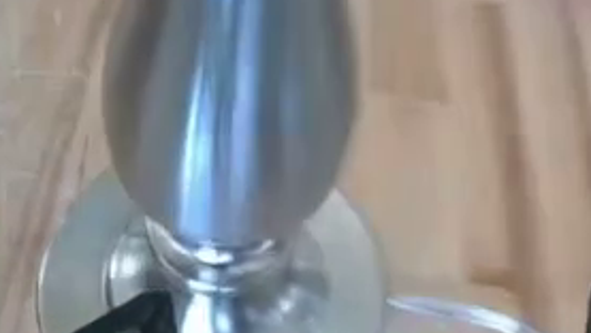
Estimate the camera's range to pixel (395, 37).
37.4 centimeters

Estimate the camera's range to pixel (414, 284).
30.0 centimeters

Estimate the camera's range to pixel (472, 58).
37.7 centimeters

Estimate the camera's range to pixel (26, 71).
31.7 centimeters

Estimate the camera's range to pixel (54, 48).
32.7 centimeters

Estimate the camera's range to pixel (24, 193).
28.7 centimeters

